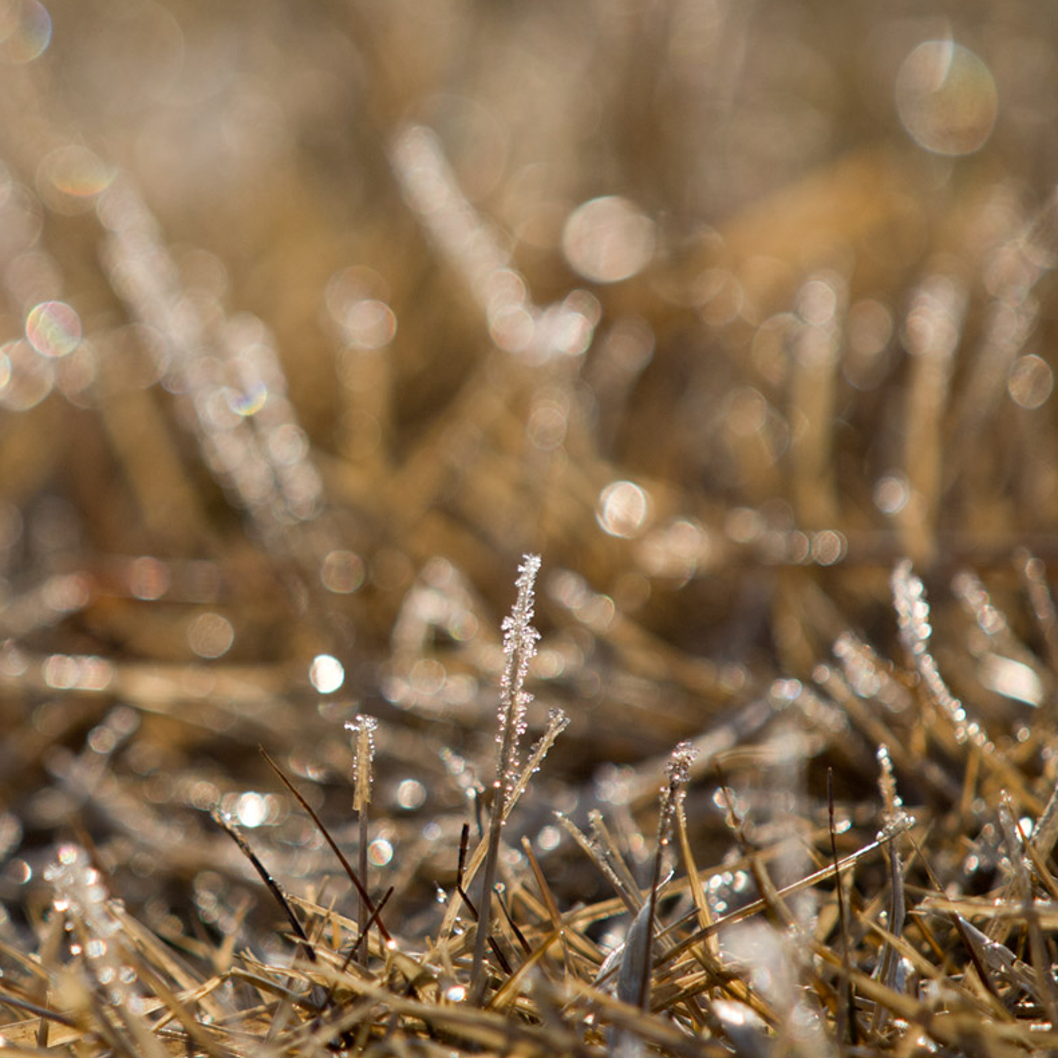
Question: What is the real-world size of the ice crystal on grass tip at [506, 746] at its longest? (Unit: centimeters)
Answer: 4.3 centimeters.

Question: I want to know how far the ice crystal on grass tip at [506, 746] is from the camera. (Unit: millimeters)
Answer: 193 millimeters.

